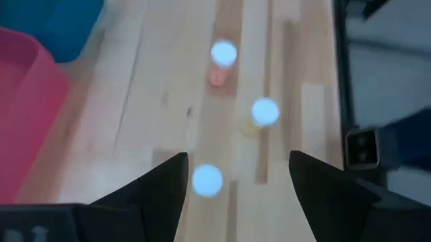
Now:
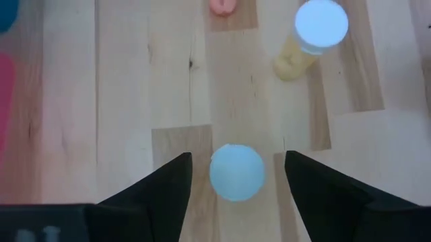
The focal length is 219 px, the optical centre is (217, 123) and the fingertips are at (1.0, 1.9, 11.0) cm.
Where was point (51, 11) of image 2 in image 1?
[104, 59]
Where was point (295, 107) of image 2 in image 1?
[249, 153]
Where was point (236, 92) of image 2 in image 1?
[214, 136]
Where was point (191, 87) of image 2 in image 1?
[186, 127]
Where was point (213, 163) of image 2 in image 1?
[194, 175]
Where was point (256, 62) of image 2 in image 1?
[230, 120]
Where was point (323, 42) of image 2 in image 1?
[264, 121]
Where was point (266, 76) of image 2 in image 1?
[235, 130]
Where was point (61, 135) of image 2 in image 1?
[89, 140]
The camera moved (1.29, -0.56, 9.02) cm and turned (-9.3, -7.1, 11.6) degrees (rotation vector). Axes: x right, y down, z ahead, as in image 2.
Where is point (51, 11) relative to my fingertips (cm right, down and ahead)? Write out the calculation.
Match in image 1: (104, 59)
Lens distortion: small
Corrected for the turn = (104, 59) rotated by (9.3, 7.1, -11.6) degrees = (118, 45)
Parallax in x = 118 - 51 = 67 px
Pixels from centre = 118 - 217 = -99 px
Depth = (focal length × move right - pixels from centre × move ahead) / parallax = (219 × 1.29 - (-99) × 9.02) / 67 = (282.51 - (-892.98)) / 67 = 1175.49 / 67 = 17.5 cm
Right of the camera ≈ -13.5 cm
Down from the camera ≈ -9.0 cm
Offset = (right, down, depth) - fingertips = (-13.5, -9.0, 17.5) - (1.0, 1.9, 11.0) = (-14.5, -10.9, 6.5) cm
Would the fingertips close on that exact spot? no
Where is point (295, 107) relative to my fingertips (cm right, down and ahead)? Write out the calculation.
Match in image 1: (249, 153)
Lens distortion: small
Corrected for the turn = (249, 153) rotated by (9.3, 7.1, -11.6) degrees = (279, 108)
Parallax in x = 279 - 295 = -16 px
Pixels from centre = 279 - 217 = 62 px
Depth = (focal length × move right - pixels from centre × move ahead) / parallax = (219 × 1.29 - 62 × 9.02) / (-16) = (282.51 - 559.24) / (-16) = -276.73 / (-16) = 17.3 cm
Right of the camera = (x - centre x) × depth / focal length = (295 - 217) × 17.3 / 219 = 6.2 cm
Down from the camera = (y - centre y) × depth / focal length = (107 - 123) × 17.3 / 219 = -1.3 cm
Offset = (right, down, depth) - fingertips = (6.2, -1.3, 17.3) - (1.0, 1.9, 11.0) = (5.2, -3.2, 6.3) cm
Would the fingertips close on that exact spot? no
